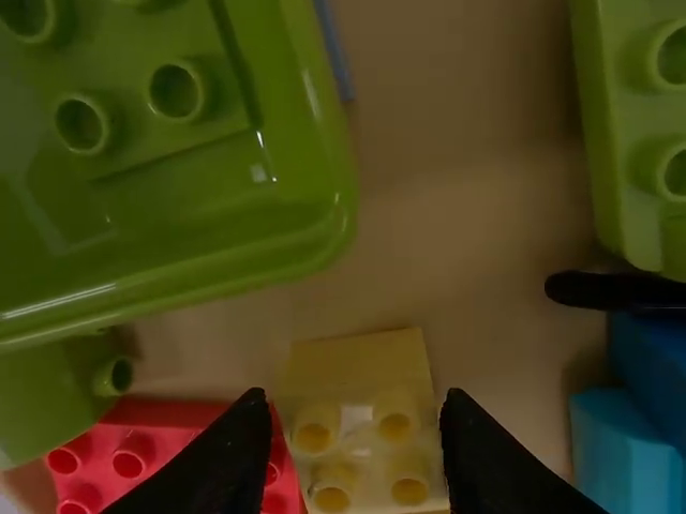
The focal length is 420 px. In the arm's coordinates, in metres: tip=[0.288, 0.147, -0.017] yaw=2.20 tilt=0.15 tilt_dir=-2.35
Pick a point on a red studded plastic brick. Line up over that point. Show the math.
Red studded plastic brick: pixel (146, 427)
Spot straight below the gripper: (354, 412)
Gap right in the image ≈ -0.050 m
Gap up in the image ≈ -0.006 m
Image right, in the arm's axes = (cos(yaw), sin(yaw)) = (cos(2.20), sin(2.20)) = (-0.589, 0.808)
Image up, in the arm's axes = (-sin(yaw), cos(yaw)) = (-0.808, -0.589)
Move = gap right × image right + gap up × image up = -0.050 × (-0.589, 0.808) + (-0.006) × (-0.808, -0.589) = (0.034, -0.037) m
Target = tip + move = (0.288, 0.147) + (0.034, -0.037) = (0.322, 0.110) m
Distance to move = √(0.034² + (-0.037)²) = 0.050 m
Lined up before the move (within 0.02 m)? 0.050 ≥ 0.02, so no
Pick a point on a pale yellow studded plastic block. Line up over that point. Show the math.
Pale yellow studded plastic block: pixel (359, 365)
Spot straight below the gripper: (354, 412)
Gap right in the image ≈ 0.001 m
Gap up in the image ≈ 0.014 m
Image right, in the arm's axes = (cos(yaw), sin(yaw)) = (cos(2.20), sin(2.20)) = (-0.589, 0.808)
Image up, in the arm's axes = (-sin(yaw), cos(yaw)) = (-0.808, -0.589)
Move = gap right × image right + gap up × image up = 0.001 × (-0.589, 0.808) + 0.014 × (-0.808, -0.589) = (-0.012, -0.007) m
Target = tip + move = (0.288, 0.147) + (-0.012, -0.007) = (0.276, 0.140) m
Distance to move = √((-0.012)² + (-0.007)²) = 0.014 m
Lined up before the move (within 0.02 m)? 0.014 < 0.02, so yes
